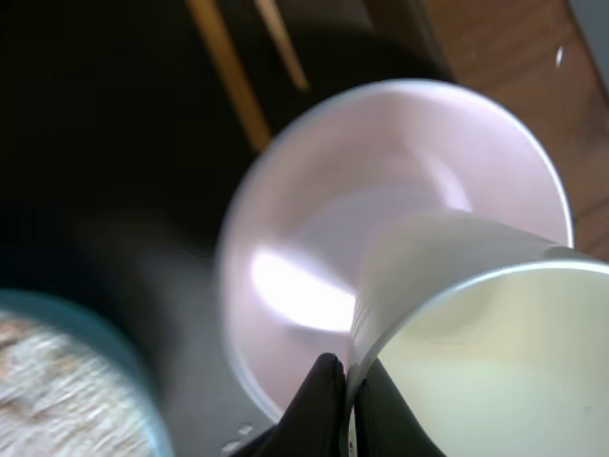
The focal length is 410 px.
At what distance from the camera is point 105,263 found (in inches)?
6.01

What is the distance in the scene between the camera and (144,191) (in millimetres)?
151

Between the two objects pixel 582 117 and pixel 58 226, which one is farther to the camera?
pixel 582 117

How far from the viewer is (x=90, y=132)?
146mm

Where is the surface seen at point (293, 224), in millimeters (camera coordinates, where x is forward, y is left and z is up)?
(150, 4, 2)

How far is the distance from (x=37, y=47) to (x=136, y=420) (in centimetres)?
12.5

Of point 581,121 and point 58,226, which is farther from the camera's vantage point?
point 581,121

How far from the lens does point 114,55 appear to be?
0.470ft

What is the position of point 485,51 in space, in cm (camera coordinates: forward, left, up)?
(16.8, -7.7, 7.5)

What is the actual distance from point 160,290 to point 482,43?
0.535ft

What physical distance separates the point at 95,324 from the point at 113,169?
0.055 m

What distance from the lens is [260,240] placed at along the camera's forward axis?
0.497 ft

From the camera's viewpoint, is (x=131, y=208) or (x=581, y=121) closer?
(x=131, y=208)

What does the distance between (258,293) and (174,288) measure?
3.1cm

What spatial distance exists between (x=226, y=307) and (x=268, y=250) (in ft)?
0.088

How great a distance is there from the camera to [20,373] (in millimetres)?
142

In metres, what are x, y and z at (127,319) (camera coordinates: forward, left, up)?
(0.157, 0.064, -0.033)

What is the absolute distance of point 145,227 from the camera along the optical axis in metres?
0.153

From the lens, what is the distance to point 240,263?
154 mm

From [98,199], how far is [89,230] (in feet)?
0.037

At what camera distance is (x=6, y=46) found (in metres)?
0.138
